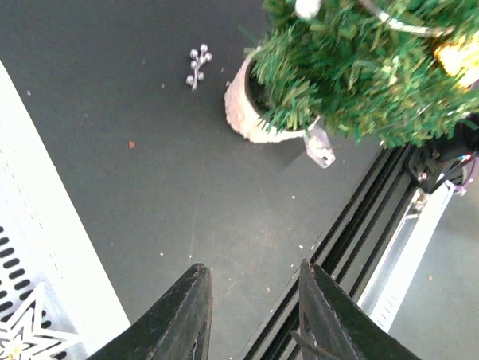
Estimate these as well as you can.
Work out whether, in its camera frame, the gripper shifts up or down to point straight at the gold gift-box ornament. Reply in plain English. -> In the gripper's camera frame, the direction toward the gold gift-box ornament is up.
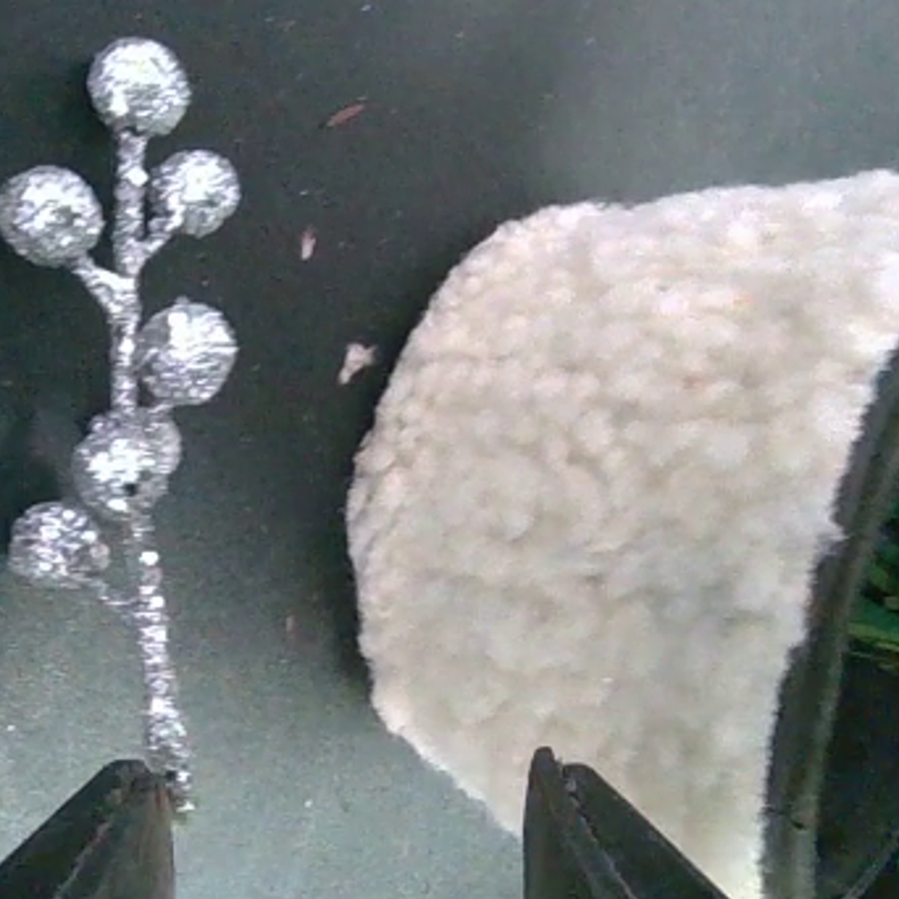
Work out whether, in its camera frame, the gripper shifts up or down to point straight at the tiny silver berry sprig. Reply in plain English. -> In the gripper's camera frame, the direction toward the tiny silver berry sprig is up.
